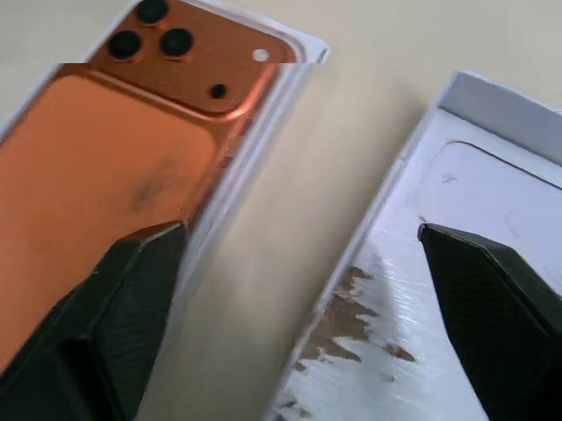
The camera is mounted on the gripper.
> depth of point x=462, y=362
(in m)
Maybe 0.079 m.
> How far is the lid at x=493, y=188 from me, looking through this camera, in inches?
5.2 in, roughly.
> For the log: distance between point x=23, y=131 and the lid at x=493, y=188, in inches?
roughly 7.0 in
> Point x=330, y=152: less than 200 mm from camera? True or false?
true
